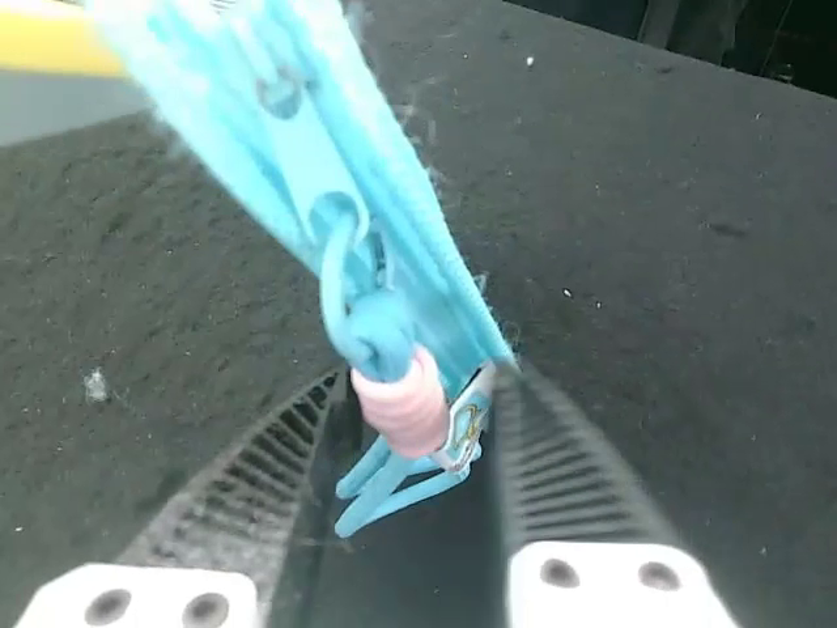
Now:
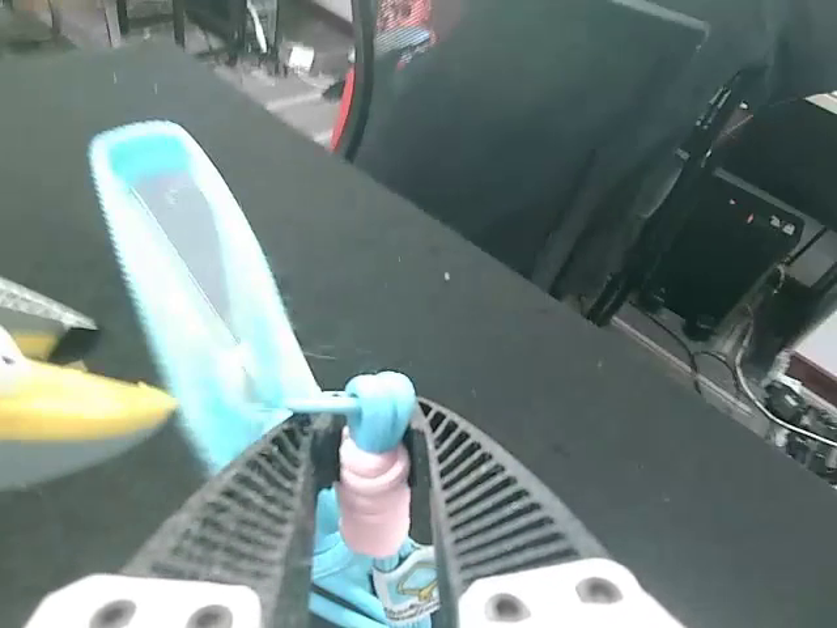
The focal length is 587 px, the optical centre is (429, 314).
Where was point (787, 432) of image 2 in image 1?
out of view
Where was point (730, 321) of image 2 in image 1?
out of view
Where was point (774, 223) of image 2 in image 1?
out of view
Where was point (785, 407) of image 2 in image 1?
out of view
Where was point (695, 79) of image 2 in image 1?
out of view
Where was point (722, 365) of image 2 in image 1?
out of view
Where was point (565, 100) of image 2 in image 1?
out of view
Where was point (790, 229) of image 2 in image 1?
out of view
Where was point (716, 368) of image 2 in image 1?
out of view
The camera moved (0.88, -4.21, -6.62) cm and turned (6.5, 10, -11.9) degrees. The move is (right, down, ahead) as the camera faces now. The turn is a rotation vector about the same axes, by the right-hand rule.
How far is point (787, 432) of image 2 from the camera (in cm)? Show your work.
Same point in image 1: out of view, so can't triangulate
Estimated depth ~ 140.9 cm
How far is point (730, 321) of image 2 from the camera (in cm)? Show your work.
Same point in image 1: out of view, so can't triangulate
Estimated depth ~ 165.4 cm
